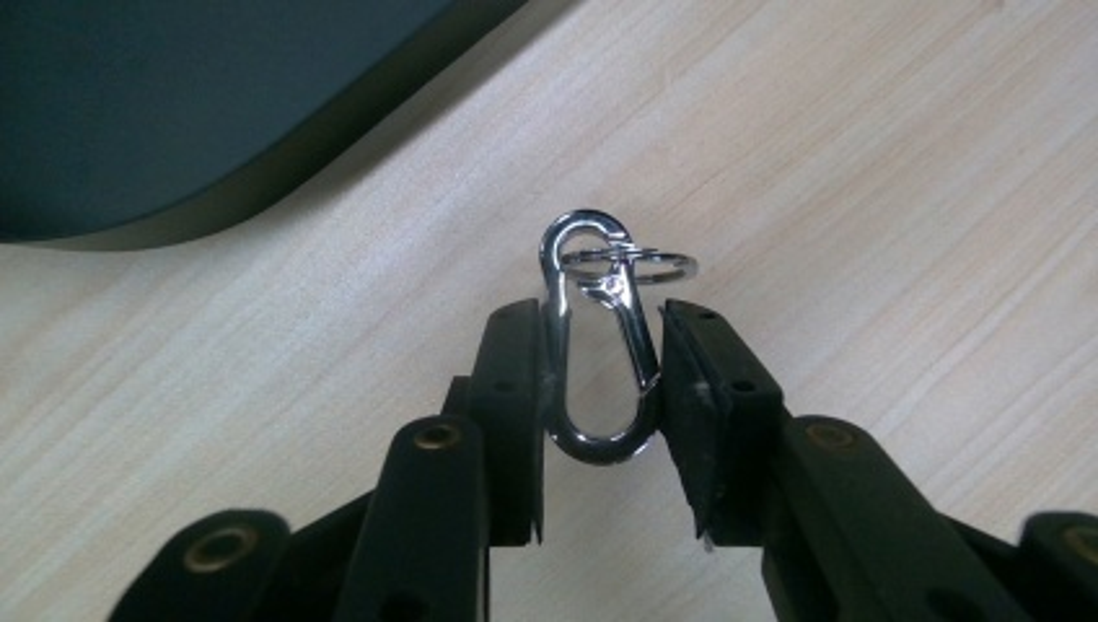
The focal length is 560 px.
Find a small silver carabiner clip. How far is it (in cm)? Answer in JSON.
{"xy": [607, 286], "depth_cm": 11.4}
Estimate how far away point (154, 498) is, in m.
0.136
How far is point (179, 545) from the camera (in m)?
0.056
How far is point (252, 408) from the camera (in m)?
0.137
